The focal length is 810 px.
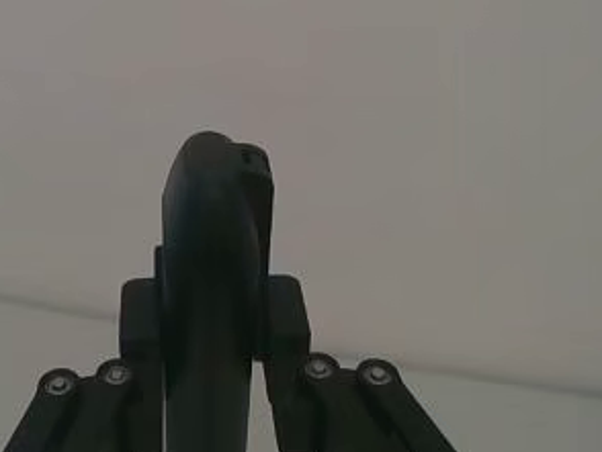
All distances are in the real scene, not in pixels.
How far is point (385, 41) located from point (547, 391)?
0.228 metres

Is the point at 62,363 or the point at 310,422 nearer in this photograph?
the point at 310,422

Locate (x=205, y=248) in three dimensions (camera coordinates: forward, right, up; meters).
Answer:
(0.153, -0.018, -0.004)

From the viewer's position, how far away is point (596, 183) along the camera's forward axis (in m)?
0.470

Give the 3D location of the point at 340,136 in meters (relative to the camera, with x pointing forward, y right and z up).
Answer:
(0.485, 0.023, 0.054)

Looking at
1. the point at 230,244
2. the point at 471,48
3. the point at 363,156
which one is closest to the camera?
the point at 230,244

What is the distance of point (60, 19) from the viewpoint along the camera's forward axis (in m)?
0.483

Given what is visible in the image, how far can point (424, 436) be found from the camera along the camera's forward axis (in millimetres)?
145

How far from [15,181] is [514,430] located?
0.353 metres

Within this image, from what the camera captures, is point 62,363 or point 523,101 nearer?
point 523,101

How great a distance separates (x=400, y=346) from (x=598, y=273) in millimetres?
127

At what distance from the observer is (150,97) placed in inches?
19.53

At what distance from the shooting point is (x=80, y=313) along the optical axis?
1.861 feet

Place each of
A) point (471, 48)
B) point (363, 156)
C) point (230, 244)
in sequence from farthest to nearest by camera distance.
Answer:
point (363, 156) > point (471, 48) > point (230, 244)

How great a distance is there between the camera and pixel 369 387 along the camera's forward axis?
15.3cm

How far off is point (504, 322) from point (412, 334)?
56 millimetres

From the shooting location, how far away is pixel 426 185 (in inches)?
19.28

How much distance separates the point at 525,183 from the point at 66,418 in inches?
14.96

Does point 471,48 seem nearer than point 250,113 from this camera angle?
Yes

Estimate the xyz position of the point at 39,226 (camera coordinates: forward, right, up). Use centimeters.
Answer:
(55.7, -18.6, -0.1)

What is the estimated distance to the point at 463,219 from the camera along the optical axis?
49.5cm

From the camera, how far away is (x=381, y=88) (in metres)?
0.467
